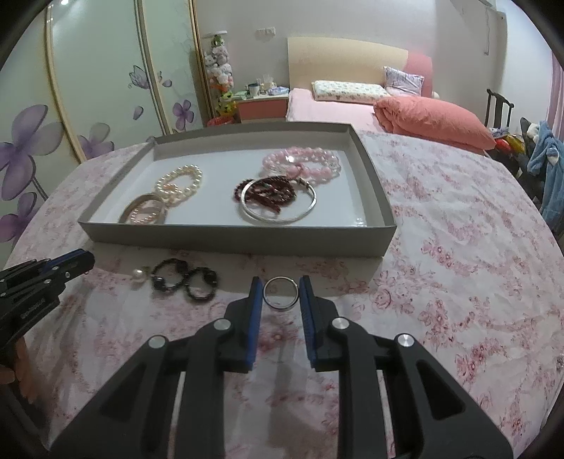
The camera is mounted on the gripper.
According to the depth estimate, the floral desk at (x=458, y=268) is 14.3 cm from the camera.
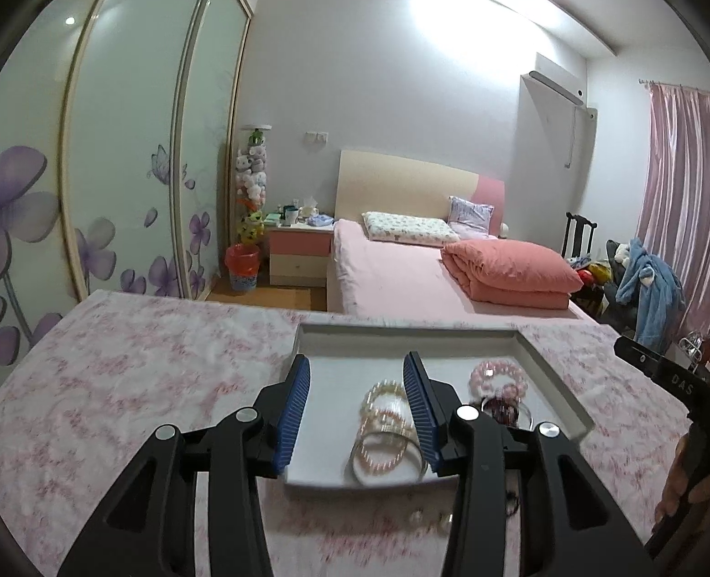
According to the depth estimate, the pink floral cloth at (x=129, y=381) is 23.2 cm from the camera.
